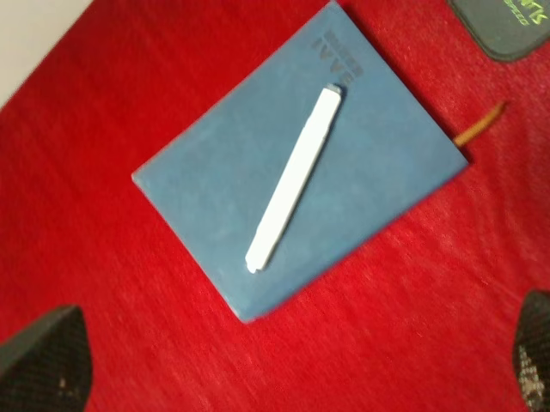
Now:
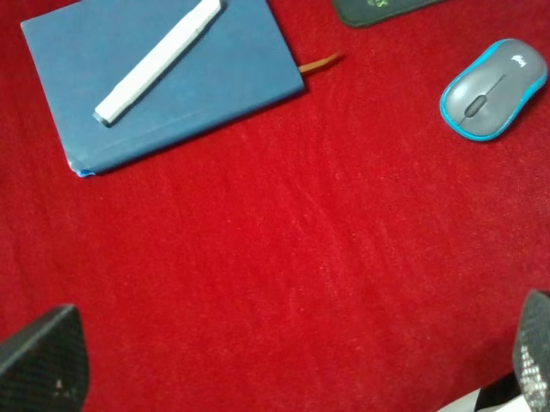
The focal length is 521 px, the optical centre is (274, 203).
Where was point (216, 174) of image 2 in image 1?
[388, 285]
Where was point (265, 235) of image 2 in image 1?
[466, 342]
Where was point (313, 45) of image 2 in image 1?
[461, 100]
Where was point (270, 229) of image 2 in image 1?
[469, 335]
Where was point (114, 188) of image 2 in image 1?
[286, 322]
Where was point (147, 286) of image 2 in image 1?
out of view
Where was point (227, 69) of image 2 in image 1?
[368, 166]
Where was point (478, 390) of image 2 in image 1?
out of view
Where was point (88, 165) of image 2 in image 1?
[255, 312]
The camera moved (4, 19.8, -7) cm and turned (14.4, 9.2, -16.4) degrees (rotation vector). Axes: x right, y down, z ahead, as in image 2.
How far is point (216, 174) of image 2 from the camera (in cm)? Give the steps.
In image 1: (388, 285)
Lens distortion: small
Without the rotation = (388, 285) rotated by (-14.4, -9.2, 16.4) degrees = (260, 443)
Shift in y = 443 - 174 = 269 px
Pixels from centre = 443 - 203 = 240 px
Depth = (focal length * move down - pixels from centre * move ahead) / shift = (521 * 19.8 - 240 * (-7)) / 269 = (10315.8 - (-1680)) / 269 = 11995.8 / 269 = 44.6 cm
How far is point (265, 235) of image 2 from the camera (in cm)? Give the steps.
In image 1: (466, 342)
Lens distortion: small
Without the rotation = (466, 342) rotated by (-14.4, -9.2, 16.4) degrees = (324, 528)
Shift in y = 528 - 235 = 293 px
Pixels from centre = 528 - 203 = 325 px
Depth = (focal length * move down - pixels from centre * move ahead) / shift = (521 * 19.8 - 325 * (-7)) / 293 = (10315.8 - (-2275)) / 293 = 12590.8 / 293 = 43.0 cm
